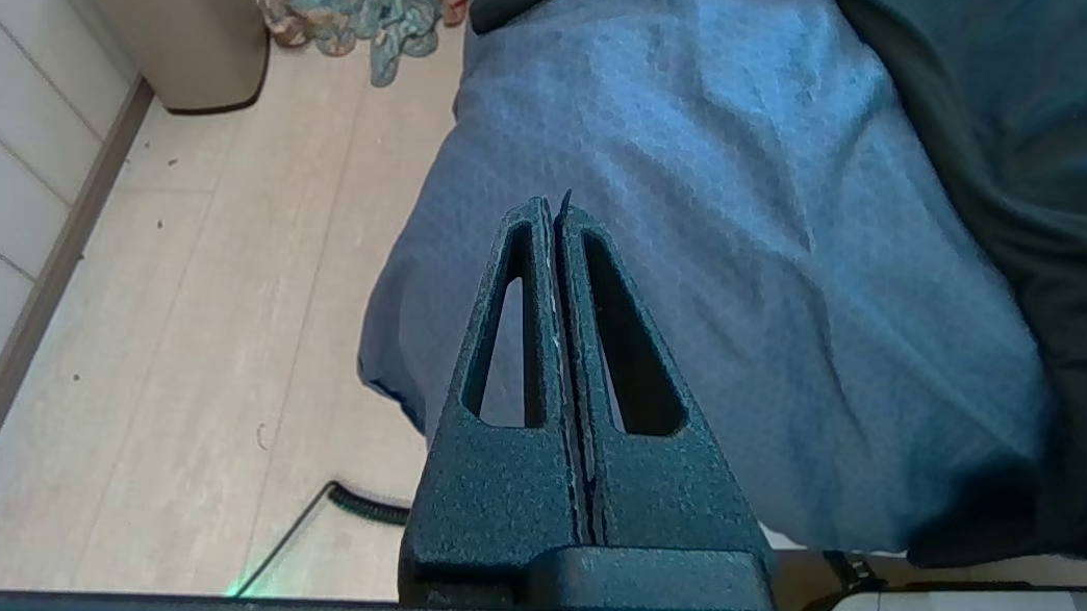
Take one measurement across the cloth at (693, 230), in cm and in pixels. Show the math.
Real size ≈ 28.5 cm
Opposite edges: (437, 156), (1024, 326)
Apparent size = √((1024 − 437)² + (326 − 156)²) = 611 px
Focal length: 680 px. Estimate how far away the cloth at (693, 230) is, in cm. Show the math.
Depth = focal length × real size / apparent size = 680 × 28.5 / 611 = 31.7 cm
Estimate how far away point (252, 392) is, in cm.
87.3
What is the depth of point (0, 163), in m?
0.867
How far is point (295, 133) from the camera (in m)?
1.086
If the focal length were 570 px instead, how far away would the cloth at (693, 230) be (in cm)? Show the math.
Depth = focal length × real size / apparent size = 570 × 28.5 / 611 = 26.6 cm
